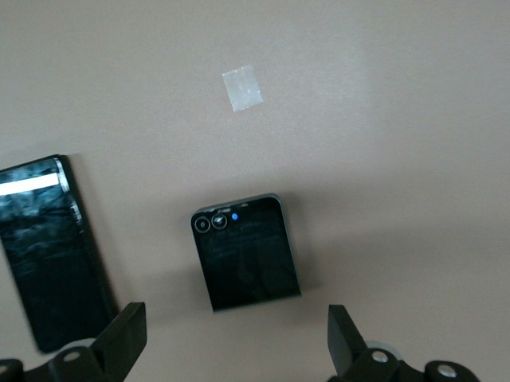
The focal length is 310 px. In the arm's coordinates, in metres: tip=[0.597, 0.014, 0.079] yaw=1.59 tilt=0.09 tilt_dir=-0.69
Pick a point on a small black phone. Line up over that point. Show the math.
Small black phone: pixel (247, 255)
Going straight down, the gripper lands at: (249, 261)
Offset right in the picture ~ -0.002 m
Offset up in the picture ~ 0.006 m
Picture right, in the arm's axes = (cos(yaw), sin(yaw)) = (cos(1.59), sin(1.59)) = (-0.019, 1.000)
Picture up, in the arm's axes = (-sin(yaw), cos(yaw)) = (-1.000, -0.019)
Move = offset right * picture right + offset up * picture up = -0.002 * (-0.019, 1.000) + 0.006 * (-1.000, -0.019) = (-0.006, -0.002) m
New position = tip + move = (0.597, 0.014) + (-0.006, -0.002) = (0.591, 0.012) m
Length of the move = sqrt((-0.006)**2 + (-0.002)**2) = 0.006 m
Lined up before the move (within 0.02 m)? 0.006 < 0.02, so yes
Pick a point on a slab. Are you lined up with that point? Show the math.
Slab: pixel (52, 255)
Going straight down, the gripper lands at: (249, 261)
Offset right in the picture ~ -0.159 m
Offset up in the picture ~ 0.004 m
Picture right, in the arm's axes = (cos(yaw), sin(yaw)) = (cos(1.59), sin(1.59)) = (-0.019, 1.000)
Picture up, in the arm's axes = (-sin(yaw), cos(yaw)) = (-1.000, -0.019)
Move = offset right * picture right + offset up * picture up = -0.159 * (-0.019, 1.000) + 0.004 * (-1.000, -0.019) = (-0.001, -0.159) m
New position = tip + move = (0.597, 0.014) + (-0.001, -0.159) = (0.596, -0.145) m
Length of the move = sqrt((-0.001)**2 + (-0.159)**2) = 0.159 m
Lined up (within 0.02 m)? 0.159 >= 0.02, so no
